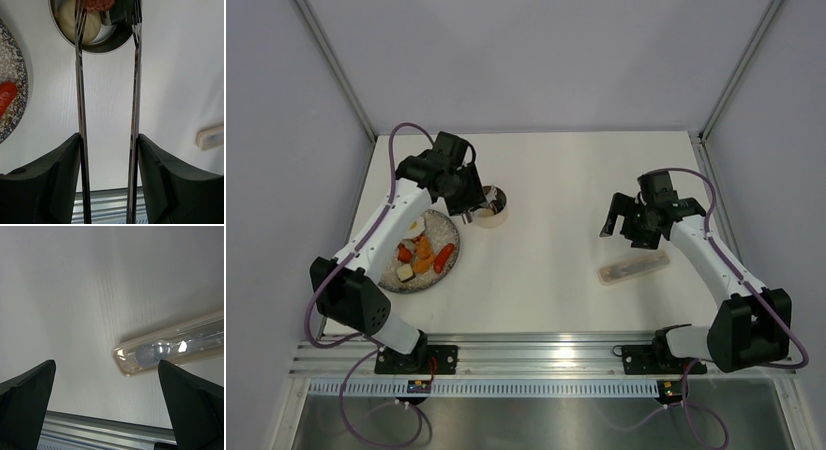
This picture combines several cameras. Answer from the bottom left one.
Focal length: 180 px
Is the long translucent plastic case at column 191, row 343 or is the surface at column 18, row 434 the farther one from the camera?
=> Looks like the long translucent plastic case at column 191, row 343.
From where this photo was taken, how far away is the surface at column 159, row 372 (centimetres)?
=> Estimated at 15.0 centimetres.
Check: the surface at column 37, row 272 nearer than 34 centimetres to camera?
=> Yes
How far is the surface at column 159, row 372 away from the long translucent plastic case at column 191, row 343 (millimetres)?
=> Roughly 98 millimetres in a straight line.
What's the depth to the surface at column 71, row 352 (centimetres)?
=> Looks like 30.9 centimetres.
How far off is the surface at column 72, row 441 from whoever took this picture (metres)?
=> Looks like 0.420 metres.
